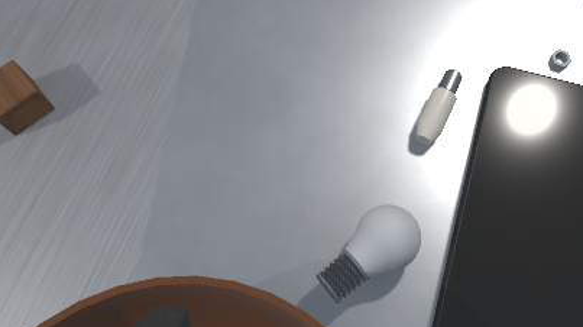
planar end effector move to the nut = right 9.8 centimetres / up 0.3 centimetres
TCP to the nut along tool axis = 25.0 centimetres
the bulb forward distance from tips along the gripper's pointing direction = 16.1 centimetres
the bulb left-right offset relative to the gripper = left 0.4 centimetres
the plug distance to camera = 31.0 centimetres
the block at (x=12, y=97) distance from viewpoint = 29.8 centimetres
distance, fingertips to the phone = 20.9 centimetres
